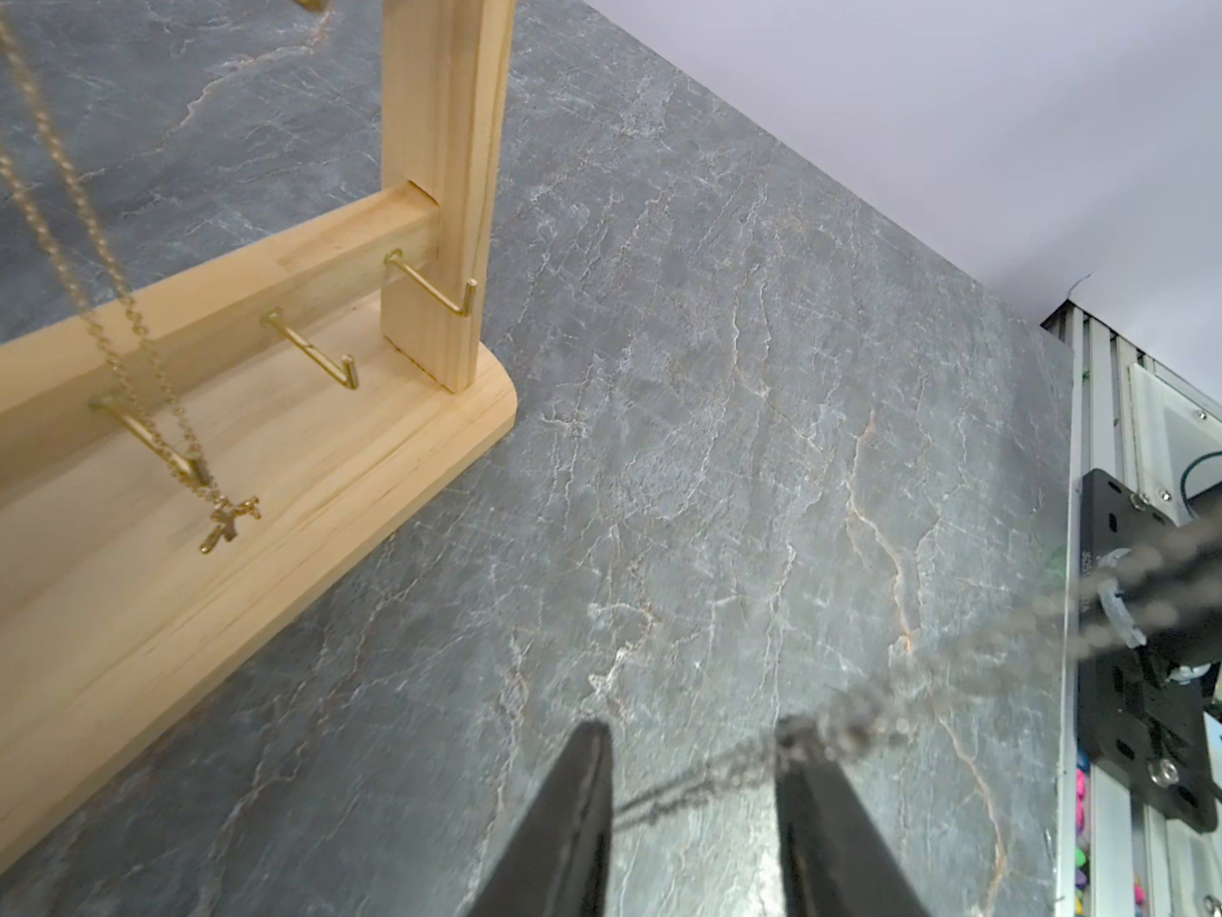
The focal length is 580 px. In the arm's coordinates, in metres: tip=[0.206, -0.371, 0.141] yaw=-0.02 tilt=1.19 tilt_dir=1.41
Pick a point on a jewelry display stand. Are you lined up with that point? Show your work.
Jewelry display stand: pixel (24, 524)
Spot straight below the gripper: (553, 845)
Gap right in the picture ≈ -0.172 m
Gap up in the picture ≈ 0.069 m
Picture right, in the arm's axes = (cos(yaw), sin(yaw)) = (cos(-0.02), sin(-0.02)) = (1.000, -0.020)
Picture up, in the arm's axes = (-sin(yaw), cos(yaw)) = (0.020, 1.000)
Move = gap right · picture right + gap up · picture up = -0.172 · (1.000, -0.020) + 0.069 · (0.020, 1.000) = (-0.171, 0.072) m
Goal = tip + move = (0.206, -0.371) + (-0.171, 0.072) = (0.035, -0.299) m
Distance to move = √((-0.171)² + 0.072²) = 0.186 m
Lined up (within 0.02 m)? 0.186 ≥ 0.02, so no
